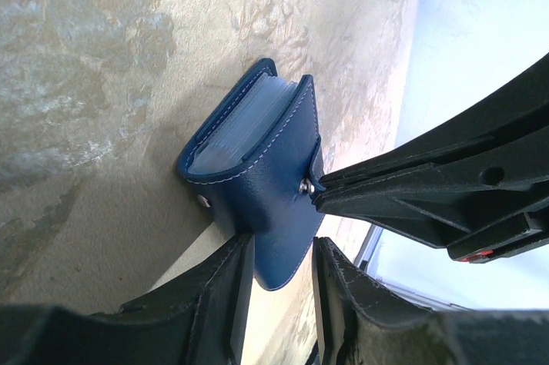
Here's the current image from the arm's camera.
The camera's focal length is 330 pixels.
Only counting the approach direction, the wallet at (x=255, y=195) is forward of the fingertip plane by 0.7 cm.
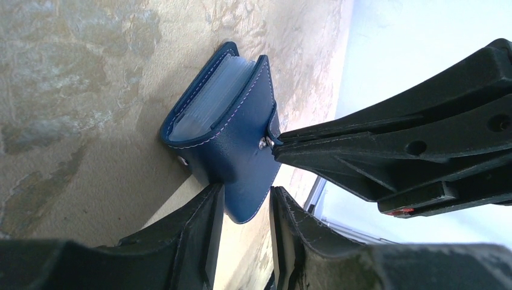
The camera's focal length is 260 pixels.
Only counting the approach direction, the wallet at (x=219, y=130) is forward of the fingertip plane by 0.6 cm.
